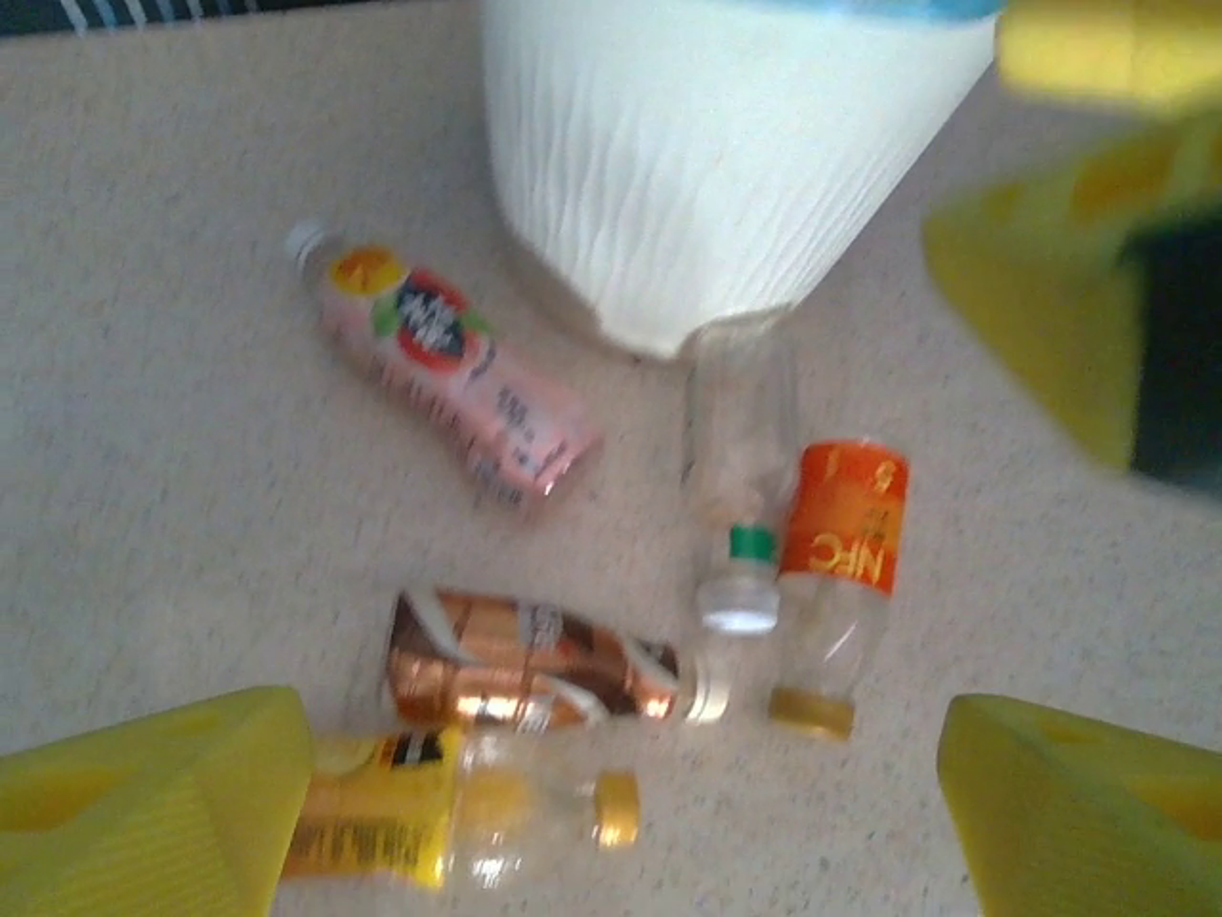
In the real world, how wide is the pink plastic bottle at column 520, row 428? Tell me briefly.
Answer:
Maybe 5.7 cm.
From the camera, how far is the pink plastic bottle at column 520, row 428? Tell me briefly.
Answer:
Roughly 36.6 cm.
